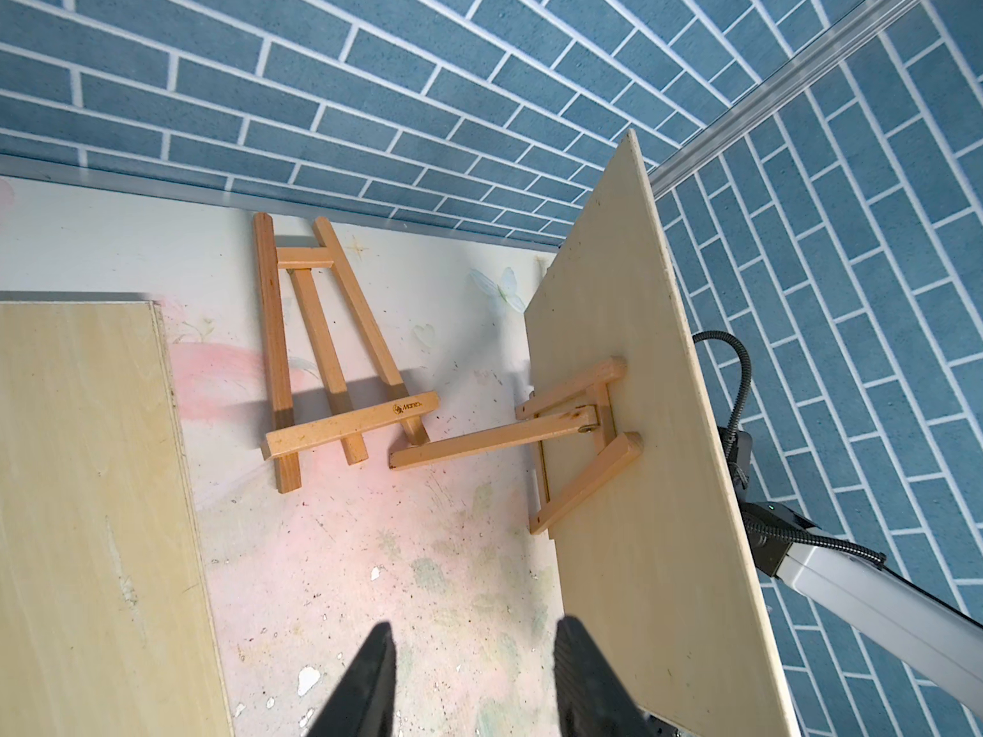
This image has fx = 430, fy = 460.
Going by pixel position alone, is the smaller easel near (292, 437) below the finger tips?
No.
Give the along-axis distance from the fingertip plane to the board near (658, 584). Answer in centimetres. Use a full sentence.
In the gripper's forward direction, the gap from the tips to the board near (658, 584) measures 16.8 cm.
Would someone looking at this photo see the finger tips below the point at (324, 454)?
Yes.
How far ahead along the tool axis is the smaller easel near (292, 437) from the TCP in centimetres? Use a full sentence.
The axial distance from the jaws to the smaller easel near (292, 437) is 26.7 cm.
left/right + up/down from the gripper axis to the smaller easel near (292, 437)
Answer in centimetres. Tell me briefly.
Move 16.8 cm left and 13.3 cm down.
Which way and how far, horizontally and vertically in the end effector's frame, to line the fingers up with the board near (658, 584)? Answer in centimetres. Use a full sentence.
It's 14.2 cm right and 19.4 cm down in the gripper's frame.
